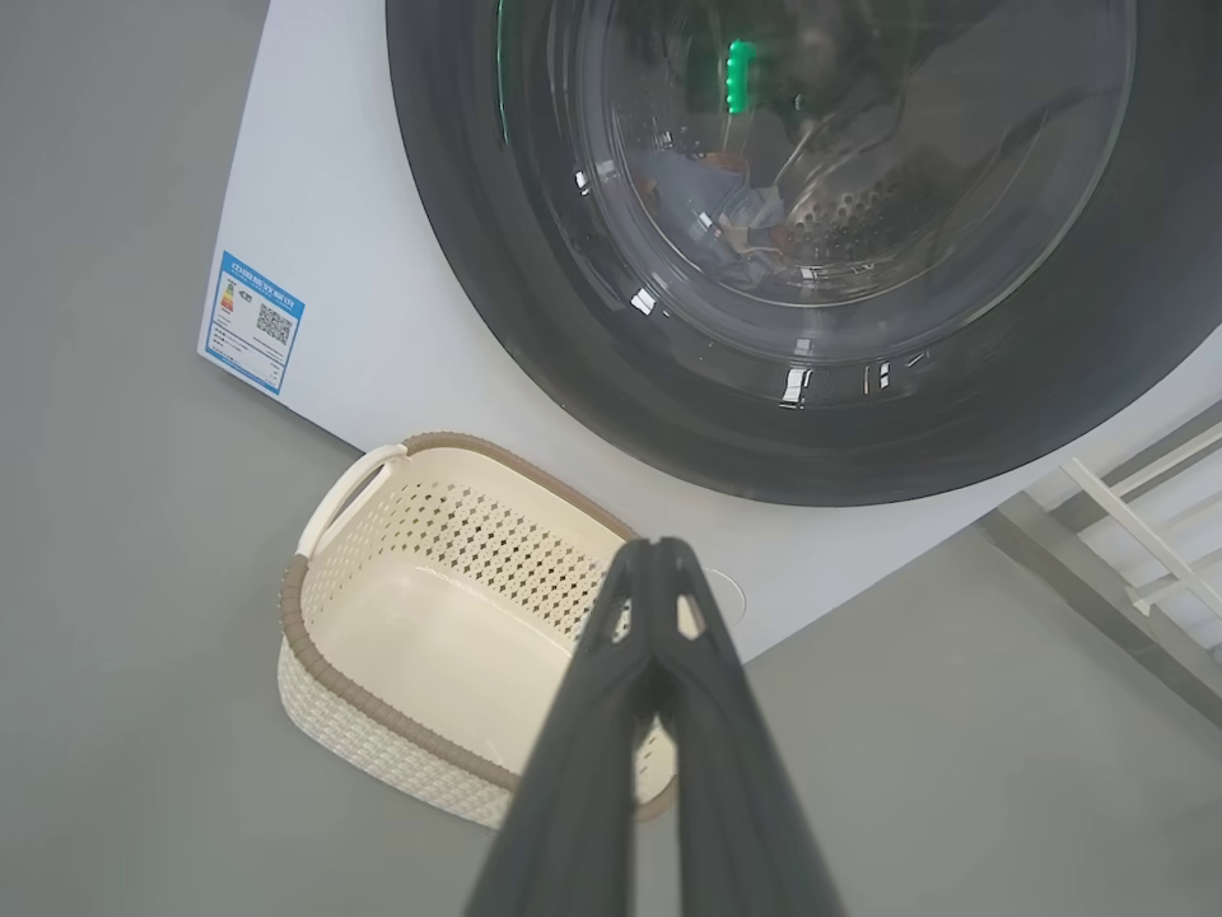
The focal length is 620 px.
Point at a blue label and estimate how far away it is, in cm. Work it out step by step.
Position in the image: (252, 322)
Opposite edges: (210, 311), (296, 337)
Span in the image = sqrt((296 - 210)^2 + (337 - 311)^2) = 90 px
Physical span ≈ 7.6 cm
Depth = focal length * physical span / span in the image = 620 * 7.6 / 90 = 52.4 cm
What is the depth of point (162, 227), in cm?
60.5
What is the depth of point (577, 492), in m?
0.533
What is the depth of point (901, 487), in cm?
45.6
